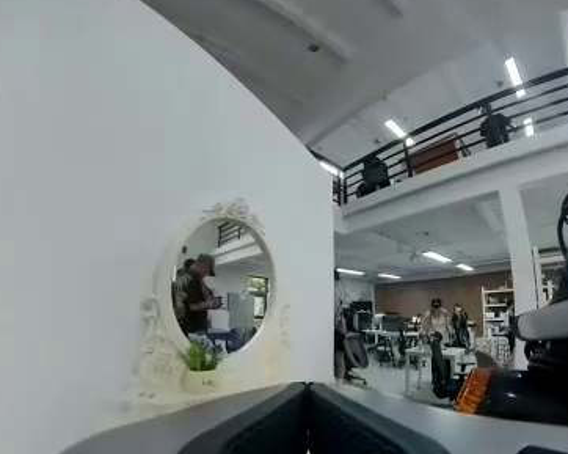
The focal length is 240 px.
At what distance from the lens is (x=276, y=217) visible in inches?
47.02

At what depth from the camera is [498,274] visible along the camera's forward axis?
4301 mm

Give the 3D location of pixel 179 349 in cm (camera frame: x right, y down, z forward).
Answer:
(-38.5, 42.6, 74.7)

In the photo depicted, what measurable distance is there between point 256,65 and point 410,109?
3421 millimetres

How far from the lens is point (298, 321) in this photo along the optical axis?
109.8cm

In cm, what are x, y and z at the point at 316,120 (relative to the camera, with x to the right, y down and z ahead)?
(70.0, -247.9, 528.9)

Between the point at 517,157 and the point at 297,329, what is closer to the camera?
the point at 297,329

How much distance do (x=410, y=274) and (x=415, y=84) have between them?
14.291 feet

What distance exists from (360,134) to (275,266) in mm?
5479

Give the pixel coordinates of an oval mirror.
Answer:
(223, 281)

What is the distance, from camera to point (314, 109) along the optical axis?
206.58 inches

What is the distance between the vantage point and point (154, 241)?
2.686 ft

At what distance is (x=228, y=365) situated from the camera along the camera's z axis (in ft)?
2.719

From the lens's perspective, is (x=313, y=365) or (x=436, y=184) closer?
(x=313, y=365)

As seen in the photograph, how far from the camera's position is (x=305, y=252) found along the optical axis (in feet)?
4.106

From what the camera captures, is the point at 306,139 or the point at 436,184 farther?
the point at 306,139

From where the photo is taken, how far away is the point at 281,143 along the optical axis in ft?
4.559

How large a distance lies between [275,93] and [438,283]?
6.082m
